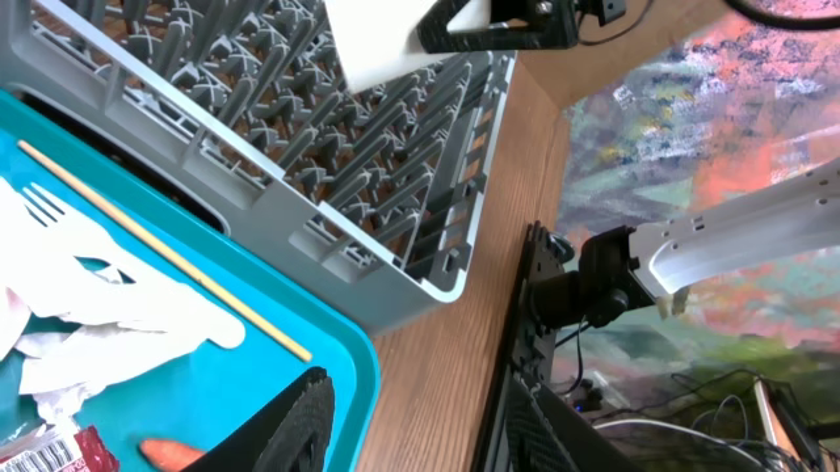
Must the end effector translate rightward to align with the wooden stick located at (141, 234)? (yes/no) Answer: No.
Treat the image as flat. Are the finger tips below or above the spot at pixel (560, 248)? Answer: Below.
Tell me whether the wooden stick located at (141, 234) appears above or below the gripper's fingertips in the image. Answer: Above.
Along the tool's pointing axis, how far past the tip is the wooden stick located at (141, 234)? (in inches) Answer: 7.5
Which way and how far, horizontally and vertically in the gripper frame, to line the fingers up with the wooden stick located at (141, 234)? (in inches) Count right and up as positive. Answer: [-7.6, -2.1]
